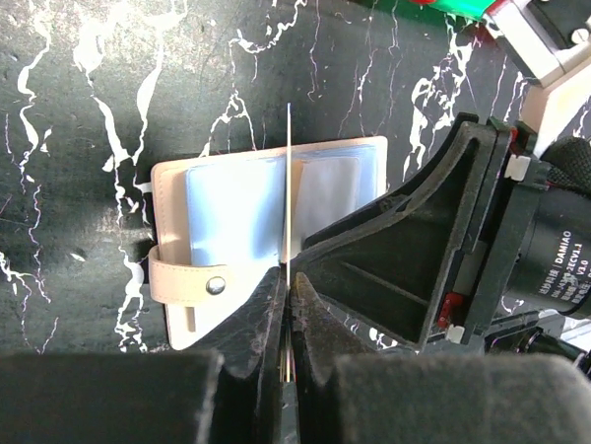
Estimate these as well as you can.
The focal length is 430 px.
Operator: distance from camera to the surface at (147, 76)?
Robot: Approximately 7.6 inches.
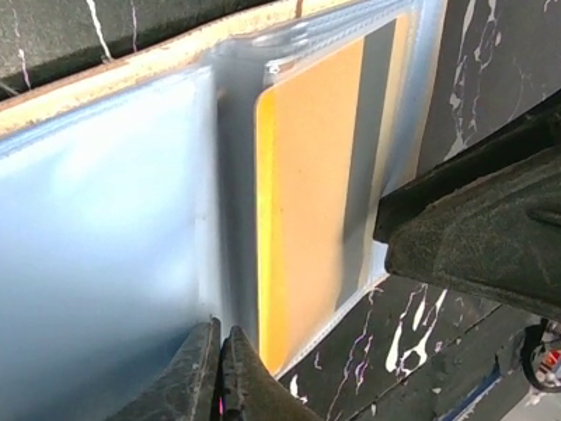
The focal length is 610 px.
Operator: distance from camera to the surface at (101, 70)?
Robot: Approximately 4.1 inches.
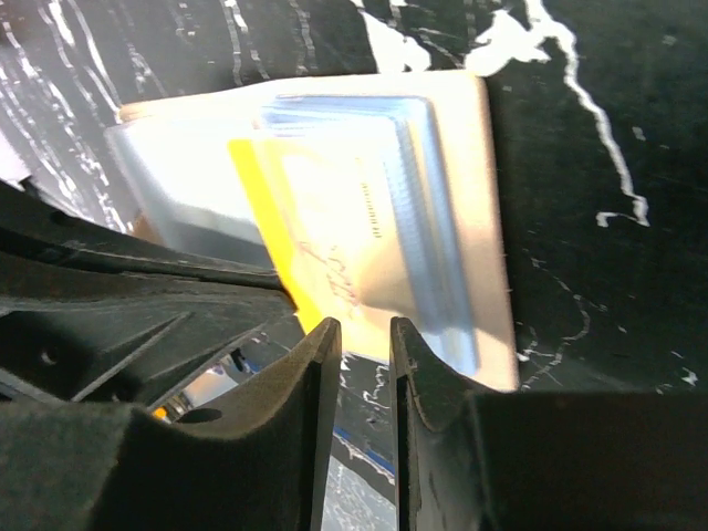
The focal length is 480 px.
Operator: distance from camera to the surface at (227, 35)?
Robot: Approximately 6.4 inches.
